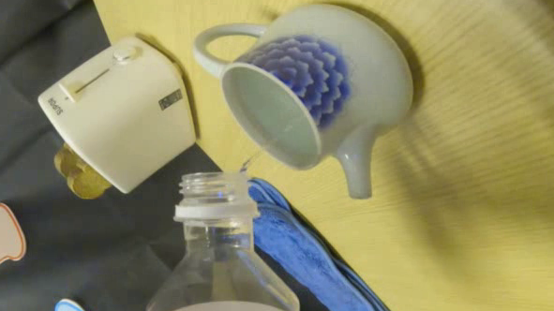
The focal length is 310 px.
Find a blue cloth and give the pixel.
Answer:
(331,273)

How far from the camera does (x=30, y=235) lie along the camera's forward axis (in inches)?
14.62

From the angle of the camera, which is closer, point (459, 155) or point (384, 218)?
point (459, 155)

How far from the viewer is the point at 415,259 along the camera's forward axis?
21.7 centimetres

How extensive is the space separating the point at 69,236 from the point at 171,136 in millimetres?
268

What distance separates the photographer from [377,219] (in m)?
0.234

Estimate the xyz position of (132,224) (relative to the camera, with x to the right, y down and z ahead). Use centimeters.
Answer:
(-22.8, 11.9, 42.2)

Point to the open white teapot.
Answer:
(316, 90)

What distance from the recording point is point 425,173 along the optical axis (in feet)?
0.526

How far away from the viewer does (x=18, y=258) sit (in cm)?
34.8

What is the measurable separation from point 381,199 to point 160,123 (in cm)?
25.9

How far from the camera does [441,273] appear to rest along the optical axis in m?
0.196

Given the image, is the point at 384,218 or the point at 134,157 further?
the point at 134,157

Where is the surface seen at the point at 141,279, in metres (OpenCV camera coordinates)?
(-0.208, 0.215, 0.390)

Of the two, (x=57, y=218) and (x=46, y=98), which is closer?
(x=46, y=98)

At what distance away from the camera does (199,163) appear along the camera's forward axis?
0.489 metres

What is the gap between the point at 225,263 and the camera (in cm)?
9.7

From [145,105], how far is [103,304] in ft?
1.182

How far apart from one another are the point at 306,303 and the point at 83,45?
0.699m
